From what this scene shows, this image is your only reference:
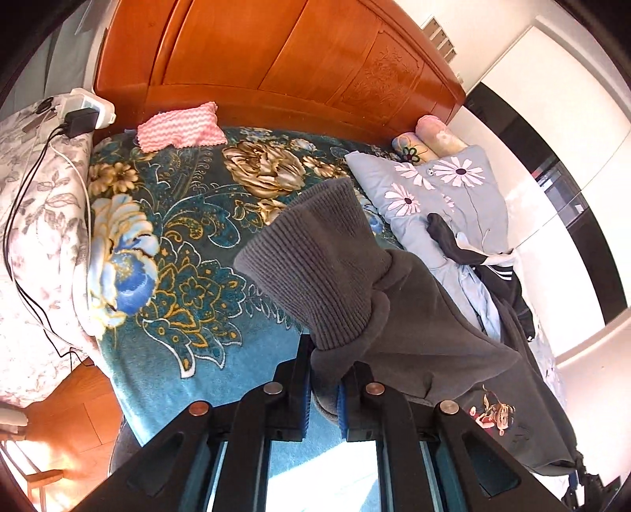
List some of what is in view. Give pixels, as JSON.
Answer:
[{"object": "grey trousers", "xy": [414, 327]}]

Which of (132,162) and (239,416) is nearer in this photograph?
(239,416)

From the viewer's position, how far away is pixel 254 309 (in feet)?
1.063

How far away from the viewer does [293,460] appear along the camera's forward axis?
234 mm

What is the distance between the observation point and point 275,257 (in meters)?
0.096

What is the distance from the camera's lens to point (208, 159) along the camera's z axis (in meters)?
0.427

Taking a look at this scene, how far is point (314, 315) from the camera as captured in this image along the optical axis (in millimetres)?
98

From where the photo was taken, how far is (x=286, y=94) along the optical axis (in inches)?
21.48

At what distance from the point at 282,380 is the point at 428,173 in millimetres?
1014

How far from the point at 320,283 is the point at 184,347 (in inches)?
9.14

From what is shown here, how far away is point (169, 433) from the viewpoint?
50mm

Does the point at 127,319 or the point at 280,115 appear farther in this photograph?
the point at 280,115

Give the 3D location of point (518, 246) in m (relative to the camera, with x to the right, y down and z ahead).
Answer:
(1.464, -0.224, 1.336)

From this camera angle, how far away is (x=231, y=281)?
327 mm

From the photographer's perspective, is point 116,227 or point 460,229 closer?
point 116,227

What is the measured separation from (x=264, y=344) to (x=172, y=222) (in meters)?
0.233

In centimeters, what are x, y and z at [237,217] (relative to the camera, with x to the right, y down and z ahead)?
(-14.3, -10.5, 39.8)

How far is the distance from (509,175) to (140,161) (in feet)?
6.525
